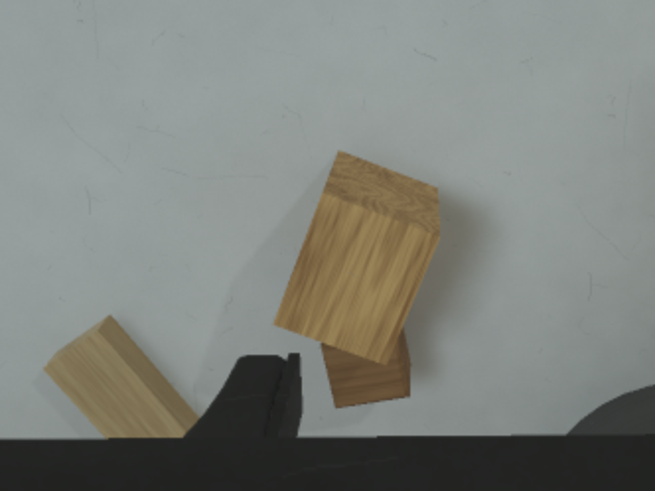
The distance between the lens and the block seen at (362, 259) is 28.6 cm.
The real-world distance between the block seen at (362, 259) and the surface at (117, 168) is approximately 10.7 cm.
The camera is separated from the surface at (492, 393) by 35.7 cm.
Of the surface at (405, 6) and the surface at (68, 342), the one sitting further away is the surface at (68, 342).
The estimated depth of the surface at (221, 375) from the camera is 36.6 cm.
